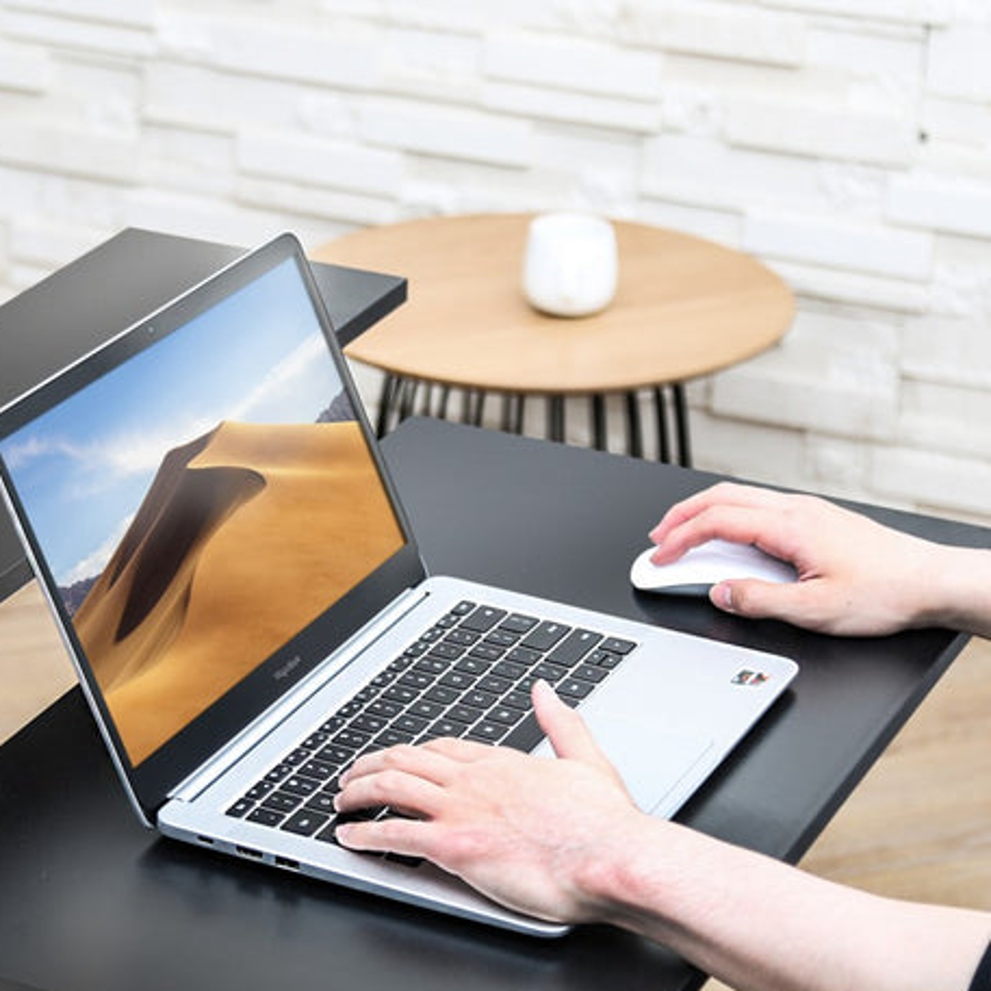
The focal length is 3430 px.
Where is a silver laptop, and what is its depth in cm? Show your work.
Location: (302, 595)
Opposite edges: (9, 406), (673, 809)
Apparent size = sqrt((673 - 9)^2 + (809 - 406)^2) = 777 px
Physical size ≈ 38.7 cm
Distance = focal length * physical size / apparent size = 3430 * 38.7 / 777 = 170.8 cm
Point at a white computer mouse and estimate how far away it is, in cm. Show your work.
Location: (708, 569)
Opposite edges: (629, 575), (790, 564)
Apparent size = sqrt((790 - 629)^2 + (575 - 564)^2) = 161 px
Physical size ≈ 8.7 cm
Distance = focal length * physical size / apparent size = 3430 * 8.7 / 161 = 185.3 cm
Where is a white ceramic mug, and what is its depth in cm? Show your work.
Location: (569, 263)
Opposite edges: (567, 315), (573, 213)
Apparent size = sqrt((573 - 567)^2 + (315 - 213)^2) = 102 px
Physical size ≈ 8.4 cm
Distance = focal length * physical size / apparent size = 3430 * 8.4 / 102 = 282.5 cm
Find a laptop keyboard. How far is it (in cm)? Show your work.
Location: (436, 705)
Opposite edges: (228, 809), (623, 640)
Apparent size = sqrt((623 - 228)^2 + (809 - 640)^2) = 430 px
Physical size ≈ 21.6 cm
Distance = focal length * physical size / apparent size = 3430 * 21.6 / 430 = 172.3 cm
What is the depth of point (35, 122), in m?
3.508
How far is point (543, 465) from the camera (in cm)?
202.5
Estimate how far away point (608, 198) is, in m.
3.252
